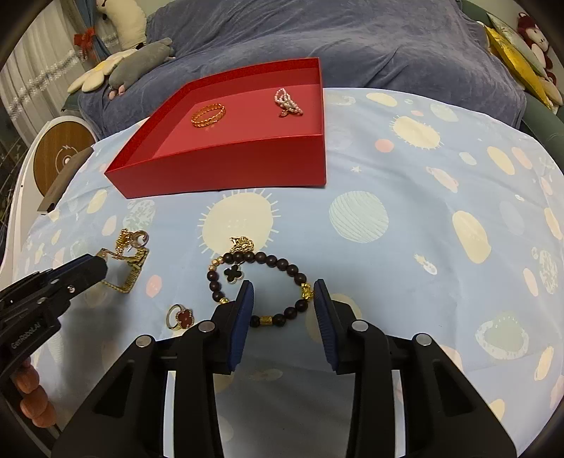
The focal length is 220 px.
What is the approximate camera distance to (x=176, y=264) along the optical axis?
6.24 inches

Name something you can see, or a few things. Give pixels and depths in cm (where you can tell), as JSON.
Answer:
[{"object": "cloth", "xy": [388, 176], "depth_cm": 17.2}, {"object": "dark bead bracelet", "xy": [282, 262]}]

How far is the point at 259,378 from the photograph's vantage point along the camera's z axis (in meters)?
0.107

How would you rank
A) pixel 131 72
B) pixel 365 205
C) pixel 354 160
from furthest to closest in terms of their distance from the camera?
pixel 131 72
pixel 354 160
pixel 365 205

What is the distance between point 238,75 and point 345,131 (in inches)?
8.64

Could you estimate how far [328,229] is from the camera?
0.509 ft

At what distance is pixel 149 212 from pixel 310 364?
0.202 metres

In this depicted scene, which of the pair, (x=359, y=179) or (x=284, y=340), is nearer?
(x=284, y=340)

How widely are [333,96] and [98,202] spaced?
38.2cm

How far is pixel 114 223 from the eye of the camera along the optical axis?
0.201 metres

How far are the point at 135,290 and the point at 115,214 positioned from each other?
122mm

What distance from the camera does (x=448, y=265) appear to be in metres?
0.120

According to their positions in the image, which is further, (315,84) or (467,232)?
(315,84)

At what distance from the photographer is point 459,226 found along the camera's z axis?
13.3cm

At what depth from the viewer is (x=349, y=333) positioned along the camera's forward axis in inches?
2.86

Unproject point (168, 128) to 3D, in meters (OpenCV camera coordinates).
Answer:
(-0.180, -0.158, 0.283)

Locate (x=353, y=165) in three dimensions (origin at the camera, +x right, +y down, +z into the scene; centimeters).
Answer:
(6.5, -5.8, 18.6)

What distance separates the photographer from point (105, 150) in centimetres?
33.3
